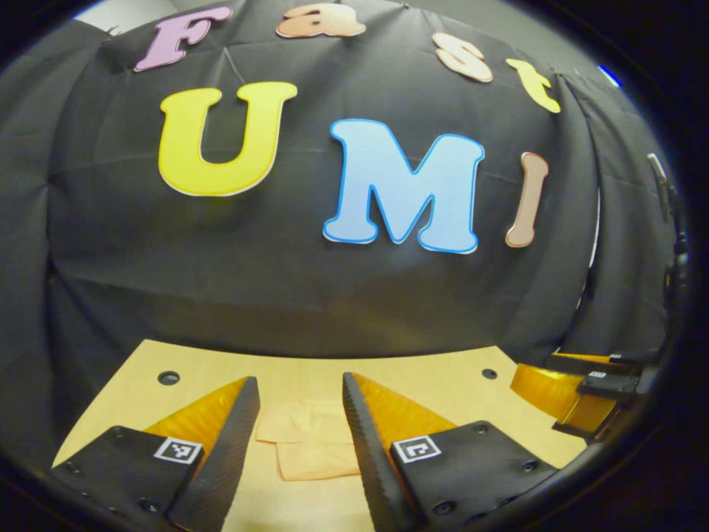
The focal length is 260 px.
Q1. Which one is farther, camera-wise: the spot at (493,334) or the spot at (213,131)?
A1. The spot at (493,334)

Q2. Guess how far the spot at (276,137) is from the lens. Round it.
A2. About 49 centimeters

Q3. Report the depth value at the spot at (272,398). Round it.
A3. About 54 centimeters

